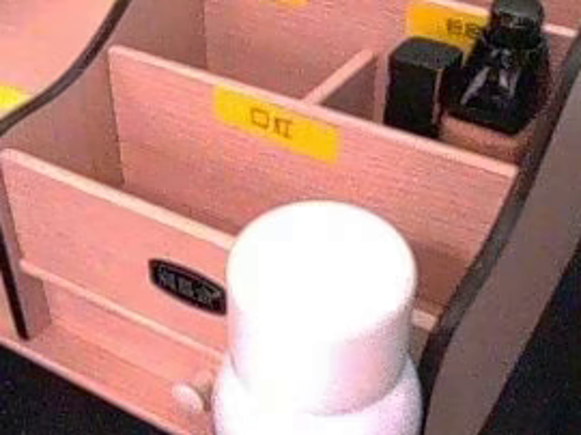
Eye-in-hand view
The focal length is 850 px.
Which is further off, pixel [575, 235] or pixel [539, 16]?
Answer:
pixel [575, 235]
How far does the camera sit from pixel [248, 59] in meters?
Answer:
0.360
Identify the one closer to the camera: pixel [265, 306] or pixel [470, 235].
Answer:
pixel [265, 306]
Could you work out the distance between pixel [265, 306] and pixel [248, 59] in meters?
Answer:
0.228
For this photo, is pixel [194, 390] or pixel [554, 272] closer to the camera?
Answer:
pixel [194, 390]
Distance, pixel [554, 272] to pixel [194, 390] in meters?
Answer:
0.159
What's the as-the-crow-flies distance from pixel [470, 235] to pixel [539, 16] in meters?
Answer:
0.071
